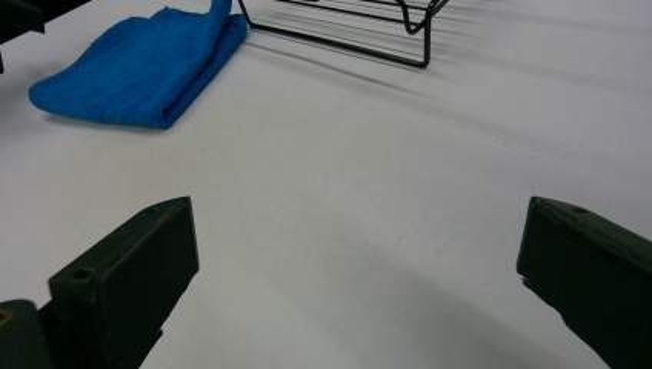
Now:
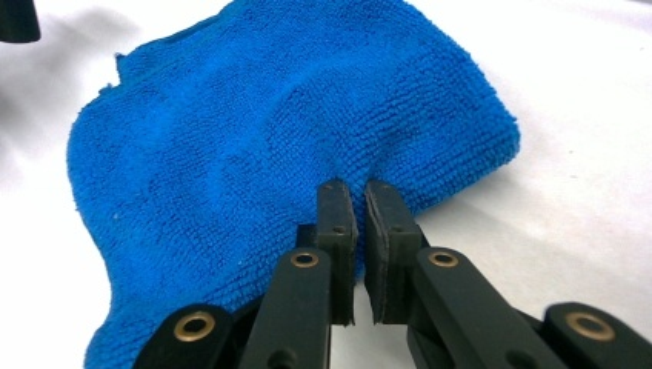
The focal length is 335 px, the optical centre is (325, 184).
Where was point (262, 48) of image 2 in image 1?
[134, 77]
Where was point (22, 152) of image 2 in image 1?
out of view
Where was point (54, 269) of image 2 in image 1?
out of view
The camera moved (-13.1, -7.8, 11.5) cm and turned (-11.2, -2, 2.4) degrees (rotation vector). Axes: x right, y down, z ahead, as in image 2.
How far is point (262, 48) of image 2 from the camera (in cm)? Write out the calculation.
Same point in image 1: (134, 77)
Lens distortion: small
With the camera's turn undone = (134, 77) rotated by (11.2, 2, -2.4) degrees = (128, 11)
Disparity in x = 128 − 262 = -134 px
Pixels from centre = 128 − 325 = -197 px
Depth = (focal length × move right − pixels from centre × move ahead) ÷ disparity = (335 × (-13.1) − (-197) × 11.5) ÷ (-134) = (-4388.5 − (-2265.5)) ÷ (-134) = -2123 ÷ (-134) = 15.8 cm
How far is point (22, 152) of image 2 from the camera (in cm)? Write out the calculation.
Same point in image 1: out of view, so can't triangulate
Depth ≈ 19.3 cm
